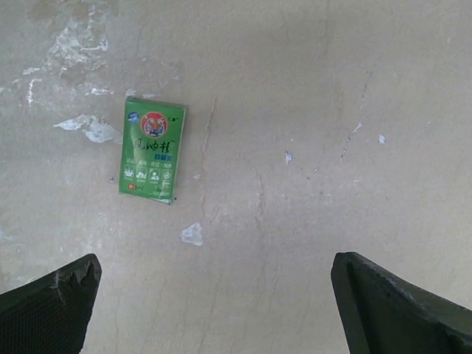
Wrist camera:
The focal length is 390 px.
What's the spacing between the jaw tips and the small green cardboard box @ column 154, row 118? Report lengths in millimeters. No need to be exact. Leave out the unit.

113

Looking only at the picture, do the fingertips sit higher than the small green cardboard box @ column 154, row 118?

no

